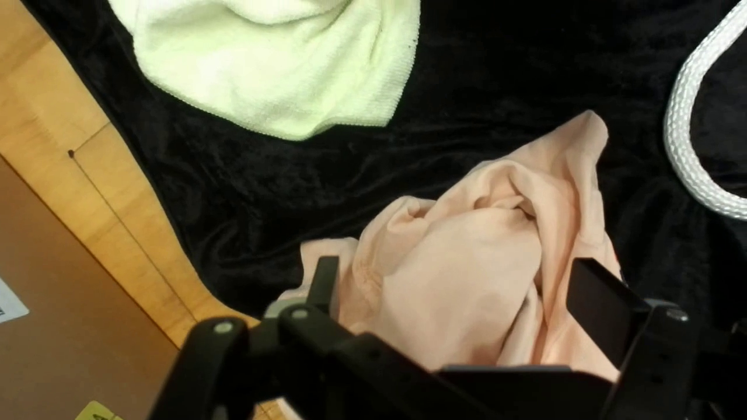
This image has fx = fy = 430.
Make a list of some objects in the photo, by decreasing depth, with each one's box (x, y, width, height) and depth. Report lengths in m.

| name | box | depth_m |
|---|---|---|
| light yellow towel | [110, 0, 310, 140] | 0.288 |
| black velvet cloth | [24, 0, 723, 327] | 0.285 |
| white rope | [664, 0, 83, 220] | 0.265 |
| brown cardboard box | [0, 159, 176, 261] | 0.250 |
| peach cloth | [301, 111, 319, 270] | 0.225 |

